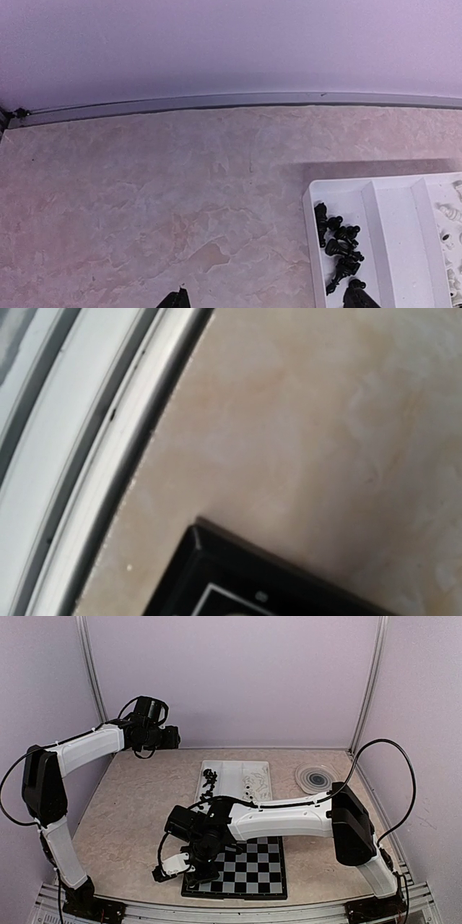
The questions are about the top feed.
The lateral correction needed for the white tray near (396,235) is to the right.
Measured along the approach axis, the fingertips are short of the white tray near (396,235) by 7.5in.
